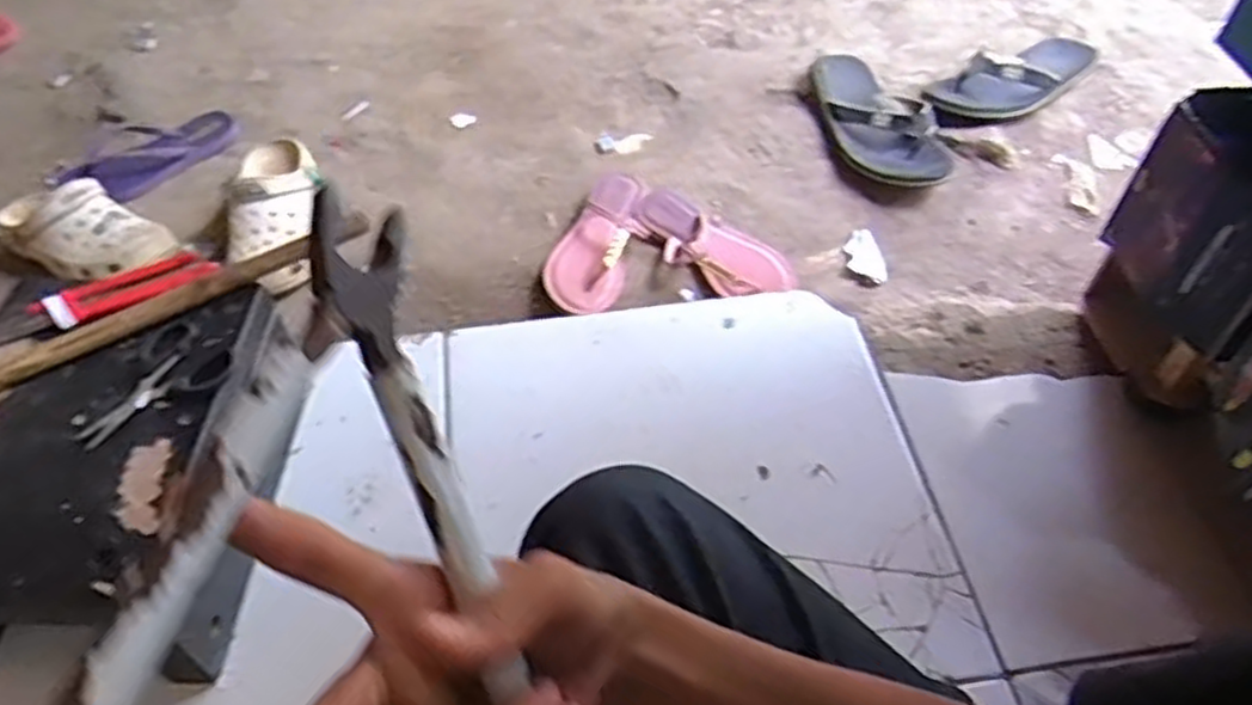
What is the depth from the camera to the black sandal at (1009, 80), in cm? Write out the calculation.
Edge pixels: (921, 93), (1097, 59)
Physical size across the view ≈ 23.7 cm
Apparent size = sqrt((1097 - 921)^2 + (93 - 59)^2) = 179 px
Focal length ≈ 870 px
Depth = focal length * physical size / apparent size = 870 * 23.7 / 179 = 115.2 cm
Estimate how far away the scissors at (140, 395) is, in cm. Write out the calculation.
Edge pixels: (84, 450), (226, 375)
Physical size across the view ≈ 11.7 cm
Apparent size = sqrt((226 - 84)^2 + (450 - 375)^2) = 161 px
Depth = focal length * physical size / apparent size = 870 * 11.7 / 161 = 63.2 cm
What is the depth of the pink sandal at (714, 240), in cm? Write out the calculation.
Edge pixels: (640, 201), (795, 287)
Physical size across the view ≈ 20.6 cm
Apparent size = sqrt((795 - 640)^2 + (287 - 201)^2) = 177 px
Depth = focal length * physical size / apparent size = 870 * 20.6 / 177 = 101.3 cm
